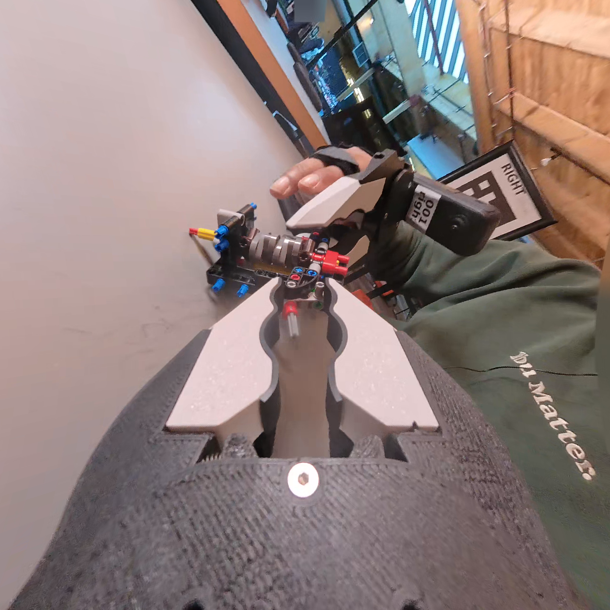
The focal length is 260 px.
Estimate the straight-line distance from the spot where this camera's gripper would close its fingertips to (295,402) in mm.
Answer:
101

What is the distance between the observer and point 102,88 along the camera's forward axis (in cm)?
17.2

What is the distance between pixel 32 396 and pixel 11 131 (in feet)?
0.39

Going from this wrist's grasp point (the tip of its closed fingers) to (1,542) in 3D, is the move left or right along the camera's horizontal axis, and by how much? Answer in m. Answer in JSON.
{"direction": "left", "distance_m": 0.081}

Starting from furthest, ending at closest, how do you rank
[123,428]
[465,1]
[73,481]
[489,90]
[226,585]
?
[489,90], [465,1], [73,481], [123,428], [226,585]

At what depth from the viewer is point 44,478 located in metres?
0.08

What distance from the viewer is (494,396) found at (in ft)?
0.86

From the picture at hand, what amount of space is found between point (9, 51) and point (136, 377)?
0.18m

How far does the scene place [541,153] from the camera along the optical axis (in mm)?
4200

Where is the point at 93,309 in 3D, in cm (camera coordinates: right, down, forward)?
(-9.2, 0.2, 11.1)

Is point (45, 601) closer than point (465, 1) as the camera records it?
Yes

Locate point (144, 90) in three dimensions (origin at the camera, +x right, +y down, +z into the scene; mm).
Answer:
(-132, -177, 210)

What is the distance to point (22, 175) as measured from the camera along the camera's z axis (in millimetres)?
110

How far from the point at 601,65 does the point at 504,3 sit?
185.7 cm

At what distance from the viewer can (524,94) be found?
4.11 m

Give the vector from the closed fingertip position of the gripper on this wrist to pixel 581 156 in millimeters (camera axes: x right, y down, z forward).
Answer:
(3610, -1925, 3188)

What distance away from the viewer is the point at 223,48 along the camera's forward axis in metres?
0.45

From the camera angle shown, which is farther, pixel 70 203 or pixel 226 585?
pixel 70 203

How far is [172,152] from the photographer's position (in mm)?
205

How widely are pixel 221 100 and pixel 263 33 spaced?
312mm

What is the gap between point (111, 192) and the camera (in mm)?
143

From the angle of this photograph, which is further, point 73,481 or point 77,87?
point 77,87

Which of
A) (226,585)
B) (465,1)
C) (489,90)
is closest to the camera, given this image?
(226,585)

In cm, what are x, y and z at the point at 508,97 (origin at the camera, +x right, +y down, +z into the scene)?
(343.9, -349.8, 431.9)

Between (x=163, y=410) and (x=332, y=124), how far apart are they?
1.40 m

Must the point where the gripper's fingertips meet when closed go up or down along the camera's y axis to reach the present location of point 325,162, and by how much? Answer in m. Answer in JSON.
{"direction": "up", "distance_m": 0.112}

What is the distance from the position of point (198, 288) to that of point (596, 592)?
33.9 cm
